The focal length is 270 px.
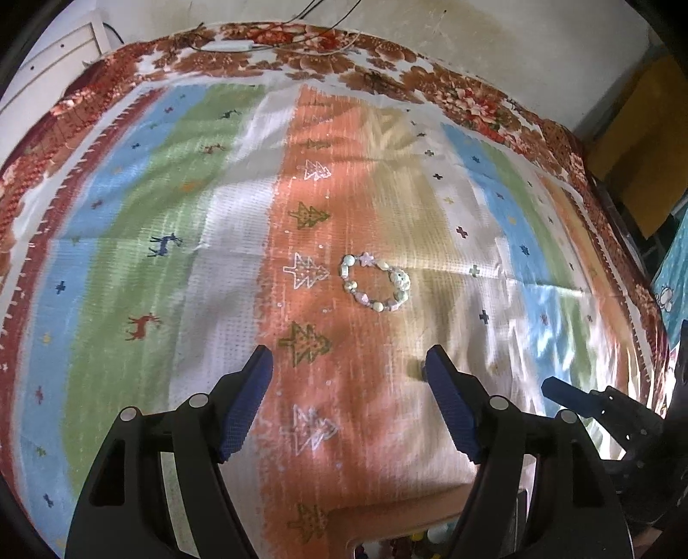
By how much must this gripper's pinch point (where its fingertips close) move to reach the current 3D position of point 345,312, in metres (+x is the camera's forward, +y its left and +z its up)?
(0.101, 0.003, 0.010)

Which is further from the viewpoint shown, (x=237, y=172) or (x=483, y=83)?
(x=483, y=83)

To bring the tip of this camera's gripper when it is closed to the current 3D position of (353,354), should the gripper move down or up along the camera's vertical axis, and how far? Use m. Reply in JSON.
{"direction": "down", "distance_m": 0.024}

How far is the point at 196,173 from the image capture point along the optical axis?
0.257 m

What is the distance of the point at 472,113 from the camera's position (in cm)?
58.4

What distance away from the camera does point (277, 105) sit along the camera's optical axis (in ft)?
1.166

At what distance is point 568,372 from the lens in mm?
276

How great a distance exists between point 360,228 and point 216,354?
7.39 inches

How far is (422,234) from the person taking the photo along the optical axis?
297 millimetres

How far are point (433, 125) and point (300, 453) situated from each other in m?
0.595

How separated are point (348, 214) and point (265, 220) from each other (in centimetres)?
9.1

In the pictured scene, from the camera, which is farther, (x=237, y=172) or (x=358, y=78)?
(x=358, y=78)

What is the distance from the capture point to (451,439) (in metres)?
0.197

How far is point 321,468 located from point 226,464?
71mm

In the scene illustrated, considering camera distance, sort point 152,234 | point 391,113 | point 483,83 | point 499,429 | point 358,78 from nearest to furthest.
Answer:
point 499,429 → point 152,234 → point 391,113 → point 358,78 → point 483,83

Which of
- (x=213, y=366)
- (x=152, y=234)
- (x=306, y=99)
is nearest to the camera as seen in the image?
(x=213, y=366)

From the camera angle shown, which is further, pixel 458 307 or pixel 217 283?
pixel 458 307

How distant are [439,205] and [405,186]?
2.06 inches

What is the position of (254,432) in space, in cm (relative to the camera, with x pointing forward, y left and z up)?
(16.2, 6.8, -10.8)

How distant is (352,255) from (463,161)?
34.0cm

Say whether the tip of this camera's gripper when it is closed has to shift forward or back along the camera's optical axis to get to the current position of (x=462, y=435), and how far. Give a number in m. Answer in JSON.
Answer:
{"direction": "back", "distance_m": 0.059}

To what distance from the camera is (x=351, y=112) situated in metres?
0.397

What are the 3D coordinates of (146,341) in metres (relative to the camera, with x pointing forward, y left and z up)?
(0.166, 0.164, -0.046)

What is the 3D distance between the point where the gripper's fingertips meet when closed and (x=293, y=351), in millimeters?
86

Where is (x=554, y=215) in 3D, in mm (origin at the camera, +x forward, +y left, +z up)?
(484, -501, 168)

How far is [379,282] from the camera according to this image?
0.254 m

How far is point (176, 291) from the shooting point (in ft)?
0.634
